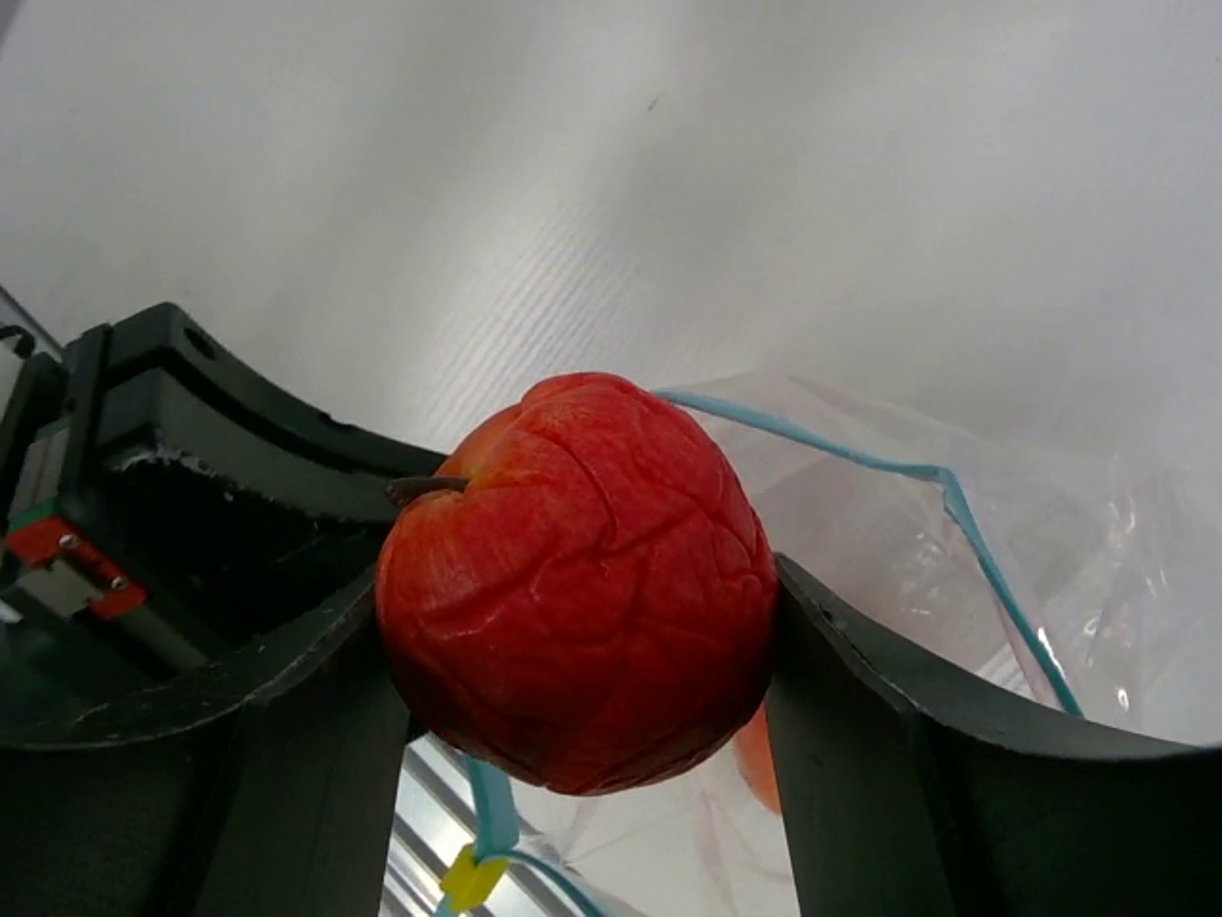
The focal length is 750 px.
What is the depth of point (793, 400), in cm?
28.5
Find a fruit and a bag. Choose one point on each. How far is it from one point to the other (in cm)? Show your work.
Fruit: at (579, 593), depth ≈ 9.7 cm
Bag: at (1058, 574), depth ≈ 25.9 cm
Difference in the image plane ≈ 16.2 cm
Depth difference = 25.9 - 9.7 = 16.2 cm
Distance = sqrt(difference in the image plane^2 + depth difference^2) = sqrt(16.2^2 + 16.2^2) = 22.9 cm
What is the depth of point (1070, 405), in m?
0.256
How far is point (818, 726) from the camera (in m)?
0.104
